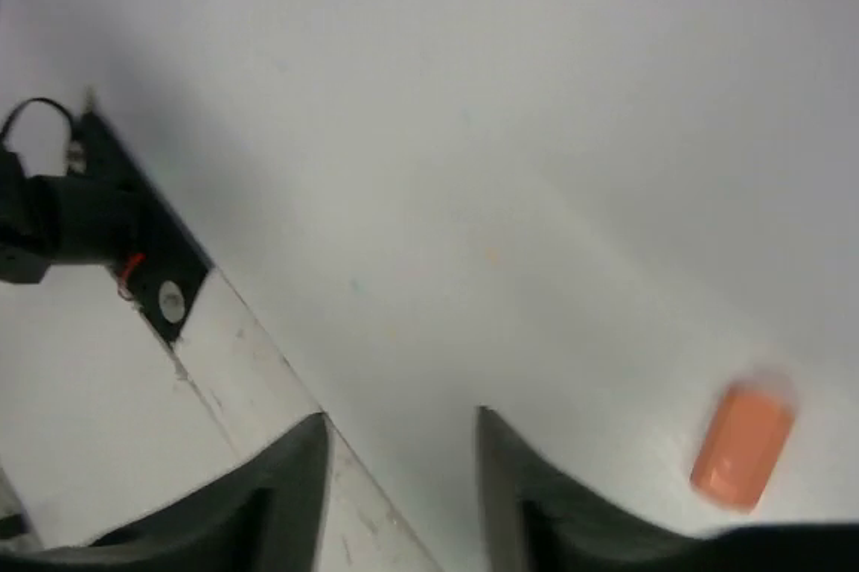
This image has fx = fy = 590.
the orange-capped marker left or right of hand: Right
